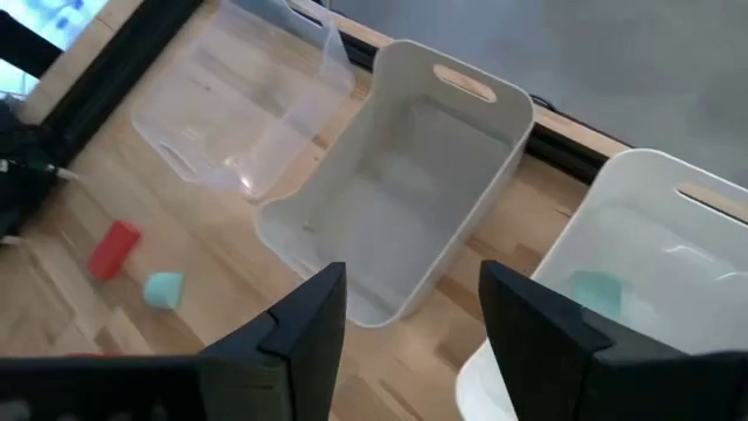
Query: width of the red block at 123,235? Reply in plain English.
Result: roughly 3.4 cm
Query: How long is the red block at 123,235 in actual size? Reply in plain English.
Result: My estimate is 6.8 cm.
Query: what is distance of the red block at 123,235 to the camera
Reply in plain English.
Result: Somewhere near 42.5 cm.
